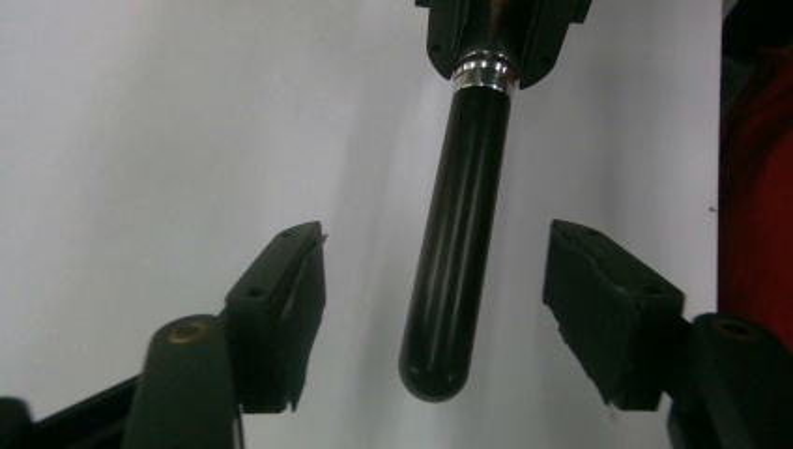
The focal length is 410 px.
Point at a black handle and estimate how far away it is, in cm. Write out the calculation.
Position in the image: (449, 275)
Edge pixels: (427, 398), (486, 88)
Size in the image = √((486 − 427)² + (398 − 88)²) = 316 px
True size ≈ 7.7 cm
Distance from the camera = focal length × true size / size in the image = 410 × 7.7 / 316 = 10.0 cm
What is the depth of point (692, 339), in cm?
6.4
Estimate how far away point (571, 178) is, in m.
0.169
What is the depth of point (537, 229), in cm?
16.4
